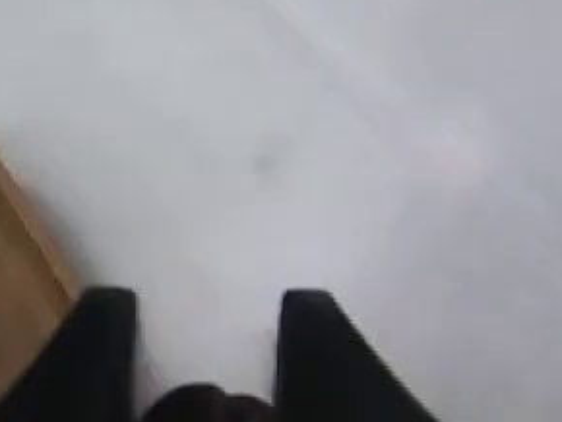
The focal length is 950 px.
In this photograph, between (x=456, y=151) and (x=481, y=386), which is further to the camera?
(x=456, y=151)

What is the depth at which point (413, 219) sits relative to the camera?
39.1cm

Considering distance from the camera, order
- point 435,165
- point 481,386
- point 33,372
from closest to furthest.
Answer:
point 33,372
point 481,386
point 435,165

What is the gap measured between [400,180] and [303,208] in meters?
0.042

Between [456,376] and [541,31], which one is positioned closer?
[456,376]

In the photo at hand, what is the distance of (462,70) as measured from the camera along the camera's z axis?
423 mm

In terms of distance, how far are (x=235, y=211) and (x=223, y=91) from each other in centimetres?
5.8

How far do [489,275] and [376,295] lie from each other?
1.73 inches

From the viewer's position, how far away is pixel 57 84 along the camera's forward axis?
0.413m

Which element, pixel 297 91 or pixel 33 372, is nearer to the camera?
pixel 33 372

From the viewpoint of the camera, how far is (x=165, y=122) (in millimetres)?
407

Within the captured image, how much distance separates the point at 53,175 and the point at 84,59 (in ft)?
0.194

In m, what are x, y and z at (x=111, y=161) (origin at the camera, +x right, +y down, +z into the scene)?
(-0.071, -0.020, 0.398)

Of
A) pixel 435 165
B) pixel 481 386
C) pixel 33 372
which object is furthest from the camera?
pixel 435 165

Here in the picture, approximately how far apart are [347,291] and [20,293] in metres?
0.126

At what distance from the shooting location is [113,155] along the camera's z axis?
399mm

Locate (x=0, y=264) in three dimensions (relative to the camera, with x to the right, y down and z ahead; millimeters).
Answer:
(-110, 21, 374)

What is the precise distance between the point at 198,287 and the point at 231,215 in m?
0.033

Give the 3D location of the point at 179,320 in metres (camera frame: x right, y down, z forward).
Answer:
(-0.039, 0.042, 0.370)

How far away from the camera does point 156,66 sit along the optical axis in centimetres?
41.8

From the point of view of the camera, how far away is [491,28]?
433 millimetres

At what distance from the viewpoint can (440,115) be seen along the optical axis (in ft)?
1.353

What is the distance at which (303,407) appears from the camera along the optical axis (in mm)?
100
